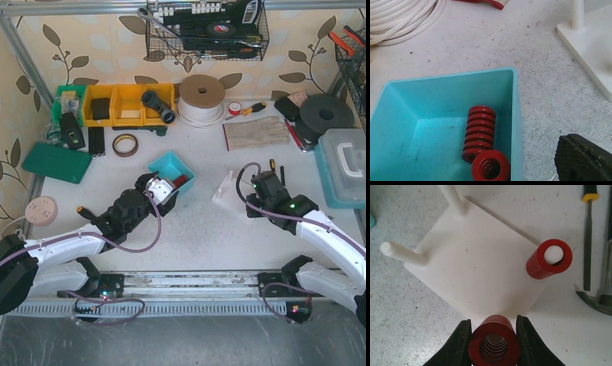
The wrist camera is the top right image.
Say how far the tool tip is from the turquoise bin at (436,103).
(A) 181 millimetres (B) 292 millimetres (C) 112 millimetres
A
